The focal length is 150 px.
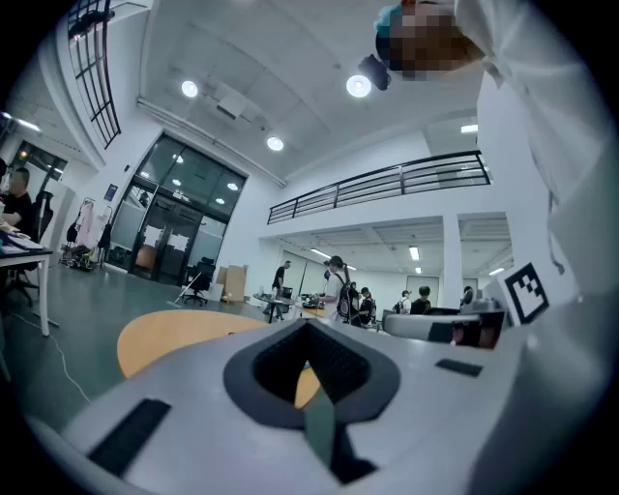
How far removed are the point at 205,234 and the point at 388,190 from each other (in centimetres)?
507.9

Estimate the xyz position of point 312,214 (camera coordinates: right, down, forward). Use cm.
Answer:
(9.0, -84.7, 366.0)

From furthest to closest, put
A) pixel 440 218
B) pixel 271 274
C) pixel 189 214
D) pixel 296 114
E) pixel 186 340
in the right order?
pixel 271 274, pixel 189 214, pixel 296 114, pixel 440 218, pixel 186 340

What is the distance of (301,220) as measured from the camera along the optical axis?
3.886m

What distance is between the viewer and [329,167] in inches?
160.14

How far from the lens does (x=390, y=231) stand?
3021mm

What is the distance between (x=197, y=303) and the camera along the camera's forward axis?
2.855 meters

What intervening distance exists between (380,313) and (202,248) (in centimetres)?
698.6

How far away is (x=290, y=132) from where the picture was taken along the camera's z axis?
138.12 inches

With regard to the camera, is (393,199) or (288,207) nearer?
(393,199)

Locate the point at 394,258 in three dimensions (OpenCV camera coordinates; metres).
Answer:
(2.770, 0.373, 4.370)

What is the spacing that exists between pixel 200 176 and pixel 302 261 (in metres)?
4.860

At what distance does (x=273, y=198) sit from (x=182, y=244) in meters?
3.521

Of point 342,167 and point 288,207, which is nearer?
point 342,167

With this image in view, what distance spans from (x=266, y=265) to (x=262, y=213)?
1925 mm

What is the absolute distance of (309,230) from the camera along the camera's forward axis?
11.747 feet

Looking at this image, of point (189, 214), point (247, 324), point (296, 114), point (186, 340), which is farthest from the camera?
point (189, 214)

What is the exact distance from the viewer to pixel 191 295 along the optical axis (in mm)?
2998

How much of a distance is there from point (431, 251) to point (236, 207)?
6.052 metres

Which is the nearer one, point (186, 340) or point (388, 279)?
point (186, 340)

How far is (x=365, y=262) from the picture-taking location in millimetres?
5336

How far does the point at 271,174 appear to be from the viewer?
493.7cm

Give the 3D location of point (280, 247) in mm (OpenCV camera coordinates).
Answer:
(-1103, 29, 5599)
